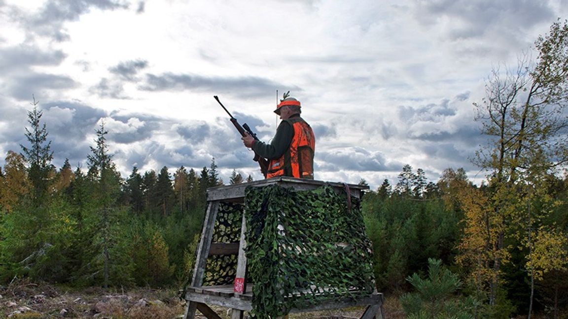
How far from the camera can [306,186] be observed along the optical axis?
6.65 metres

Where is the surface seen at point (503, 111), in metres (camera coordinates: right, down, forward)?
(9.14, -1.98, 21.14)

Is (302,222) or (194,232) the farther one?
(194,232)

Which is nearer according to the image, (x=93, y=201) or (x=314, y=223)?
(x=314, y=223)

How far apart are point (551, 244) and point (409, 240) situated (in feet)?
29.6

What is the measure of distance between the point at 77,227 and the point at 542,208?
78.3 feet

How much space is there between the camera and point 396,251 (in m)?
25.1

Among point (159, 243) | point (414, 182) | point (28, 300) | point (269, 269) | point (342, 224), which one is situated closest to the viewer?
point (269, 269)

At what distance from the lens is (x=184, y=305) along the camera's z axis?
12.9 metres

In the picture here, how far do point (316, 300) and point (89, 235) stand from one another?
73.3 ft

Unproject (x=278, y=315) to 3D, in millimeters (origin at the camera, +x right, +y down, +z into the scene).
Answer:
(-58, 1757, 5691)

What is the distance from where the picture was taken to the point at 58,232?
23.5 meters

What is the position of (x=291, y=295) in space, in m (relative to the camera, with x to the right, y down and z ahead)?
(0.09, 1.58, 5.89)

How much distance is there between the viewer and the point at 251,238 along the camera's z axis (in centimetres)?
626

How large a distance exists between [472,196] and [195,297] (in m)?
16.1

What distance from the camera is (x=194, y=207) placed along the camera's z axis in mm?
55312

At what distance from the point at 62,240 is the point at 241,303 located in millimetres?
20420

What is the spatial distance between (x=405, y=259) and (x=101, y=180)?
15.9 meters

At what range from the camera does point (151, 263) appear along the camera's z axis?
2816 centimetres

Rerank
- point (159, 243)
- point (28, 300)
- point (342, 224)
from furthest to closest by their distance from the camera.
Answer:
1. point (159, 243)
2. point (28, 300)
3. point (342, 224)

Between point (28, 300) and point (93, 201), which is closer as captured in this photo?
point (28, 300)

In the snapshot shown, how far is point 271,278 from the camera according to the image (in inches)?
228

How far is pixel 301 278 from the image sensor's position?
19.6 ft
